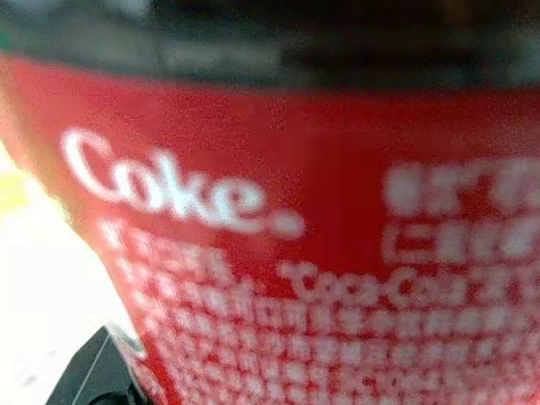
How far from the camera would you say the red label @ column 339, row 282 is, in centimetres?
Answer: 4.2 centimetres
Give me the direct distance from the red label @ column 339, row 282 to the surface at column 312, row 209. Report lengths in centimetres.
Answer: 0.8 centimetres
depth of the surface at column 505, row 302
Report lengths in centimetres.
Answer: 4.3 centimetres
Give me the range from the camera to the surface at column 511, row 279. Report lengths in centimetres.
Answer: 4.1 centimetres
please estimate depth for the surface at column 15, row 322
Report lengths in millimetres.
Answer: 201 millimetres
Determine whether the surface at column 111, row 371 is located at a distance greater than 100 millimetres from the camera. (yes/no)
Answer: no
